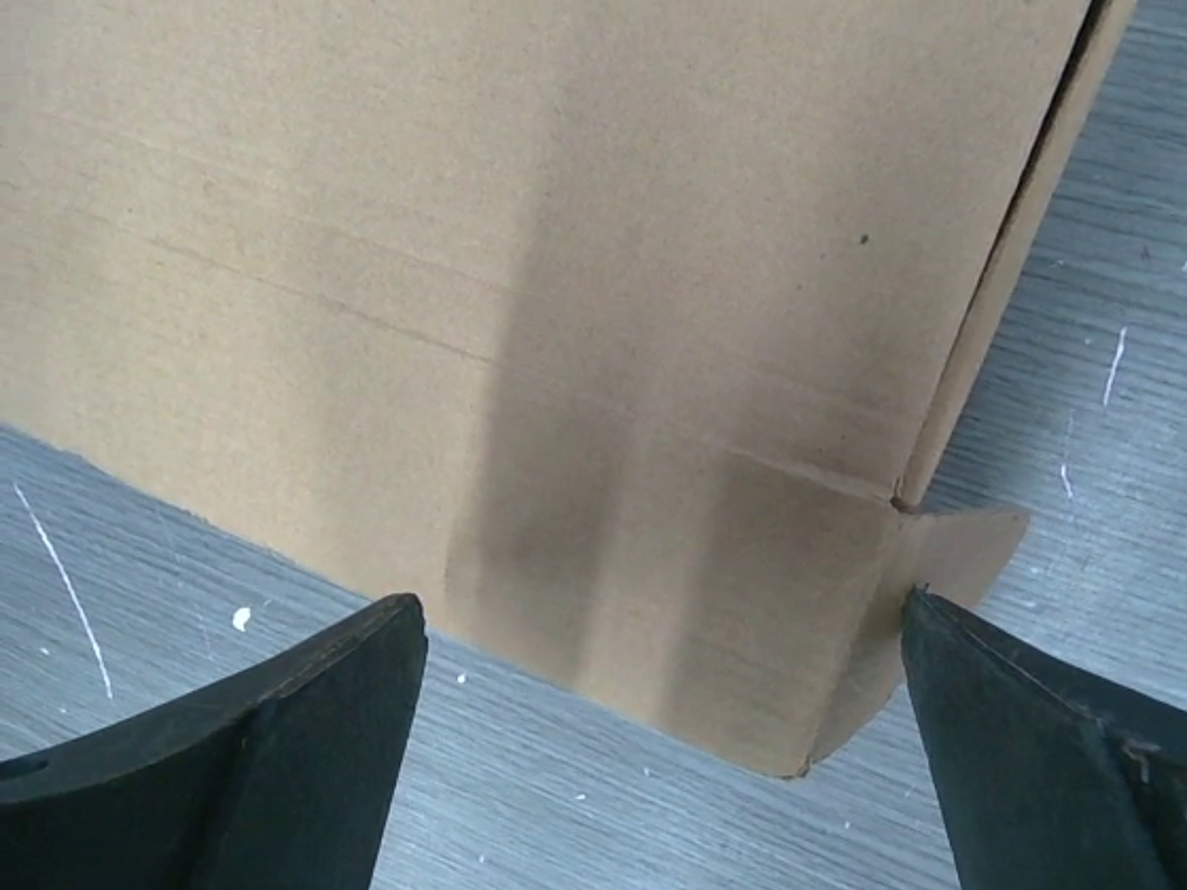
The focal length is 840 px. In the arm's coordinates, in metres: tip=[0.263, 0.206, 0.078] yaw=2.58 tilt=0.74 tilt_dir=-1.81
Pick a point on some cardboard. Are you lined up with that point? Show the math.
Cardboard: pixel (567, 316)
Spot straight below the gripper: (654, 607)
Gap right in the picture ≈ -0.012 m
Gap up in the picture ≈ 0.051 m
Picture right, in the arm's axes = (cos(yaw), sin(yaw)) = (cos(2.58), sin(2.58)) = (-0.846, 0.533)
Picture up, in the arm's axes = (-sin(yaw), cos(yaw)) = (-0.533, -0.846)
Move = gap right × picture right + gap up × picture up = -0.012 × (-0.846, 0.533) + 0.051 × (-0.533, -0.846) = (-0.017, -0.050) m
New position = tip + move = (0.263, 0.206) + (-0.017, -0.050) = (0.246, 0.156) m
Length of the move = √((-0.017)² + (-0.050)²) = 0.053 m
Lined up (within 0.02 m)? 0.053 ≥ 0.02, so no
